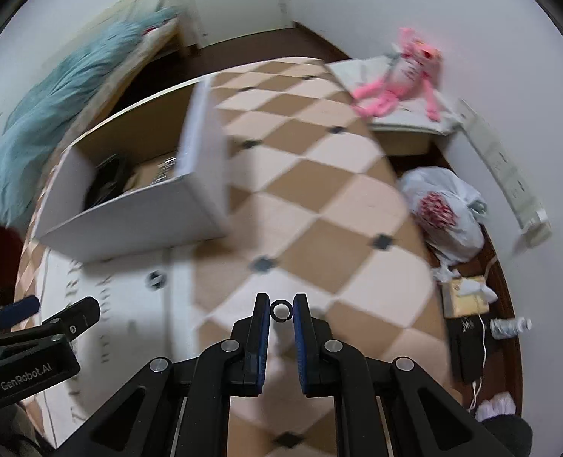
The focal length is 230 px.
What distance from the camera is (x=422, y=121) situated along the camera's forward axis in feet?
1.803

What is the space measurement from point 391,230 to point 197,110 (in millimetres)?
157

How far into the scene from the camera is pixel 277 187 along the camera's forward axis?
18.2cm

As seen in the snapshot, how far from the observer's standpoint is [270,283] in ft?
0.486

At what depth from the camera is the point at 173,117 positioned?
18.6 cm

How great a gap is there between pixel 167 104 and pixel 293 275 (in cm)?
18.4

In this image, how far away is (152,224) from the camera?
0.138m

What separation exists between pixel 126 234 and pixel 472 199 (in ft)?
2.167

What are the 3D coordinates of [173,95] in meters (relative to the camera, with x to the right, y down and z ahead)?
(-0.095, -0.120, 0.166)

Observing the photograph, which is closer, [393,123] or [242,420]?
[242,420]

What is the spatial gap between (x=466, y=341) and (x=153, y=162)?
2.465 ft

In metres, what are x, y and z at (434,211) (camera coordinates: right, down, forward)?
(0.345, -0.043, 0.446)

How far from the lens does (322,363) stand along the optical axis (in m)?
0.066

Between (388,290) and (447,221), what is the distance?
1.409 feet

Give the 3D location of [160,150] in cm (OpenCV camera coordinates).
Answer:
(-12.8, -8.5, 21.6)

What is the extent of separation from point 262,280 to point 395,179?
0.443ft

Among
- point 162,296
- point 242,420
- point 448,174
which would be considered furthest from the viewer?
point 448,174

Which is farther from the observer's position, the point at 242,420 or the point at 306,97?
the point at 306,97

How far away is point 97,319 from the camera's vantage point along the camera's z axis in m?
0.114

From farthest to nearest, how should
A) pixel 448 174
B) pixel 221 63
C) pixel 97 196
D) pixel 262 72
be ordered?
pixel 221 63 > pixel 448 174 > pixel 262 72 > pixel 97 196

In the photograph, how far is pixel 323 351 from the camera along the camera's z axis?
0.069 metres

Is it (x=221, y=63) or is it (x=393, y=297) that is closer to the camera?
(x=393, y=297)

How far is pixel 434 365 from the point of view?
106 mm
